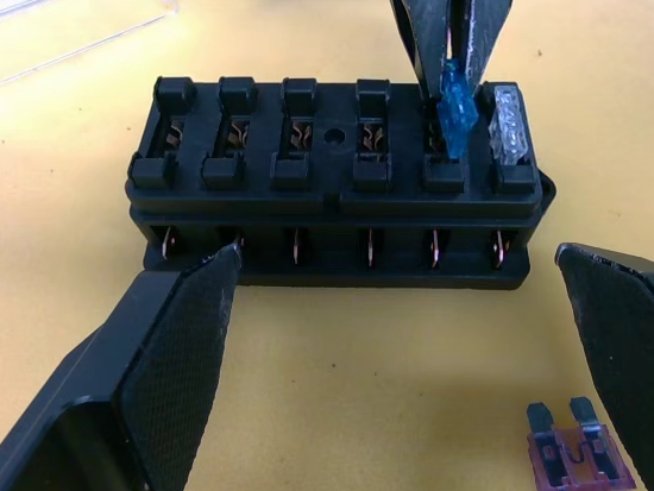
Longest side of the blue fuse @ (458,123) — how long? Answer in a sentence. The estimated length of the blue fuse @ (458,123) is 2.0 centimetres.
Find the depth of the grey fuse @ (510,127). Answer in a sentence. The camera is separated from the grey fuse @ (510,127) by 10.0 centimetres.
